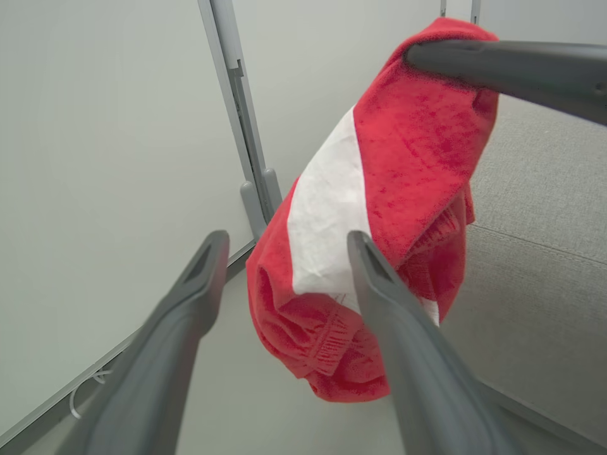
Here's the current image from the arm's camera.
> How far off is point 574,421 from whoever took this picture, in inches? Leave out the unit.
13.3
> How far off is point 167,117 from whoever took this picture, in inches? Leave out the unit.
22.0
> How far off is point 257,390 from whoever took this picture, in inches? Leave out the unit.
22.7
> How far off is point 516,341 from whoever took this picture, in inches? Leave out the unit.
13.4
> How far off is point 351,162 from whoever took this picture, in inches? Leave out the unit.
5.0
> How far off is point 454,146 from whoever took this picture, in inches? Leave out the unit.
4.6
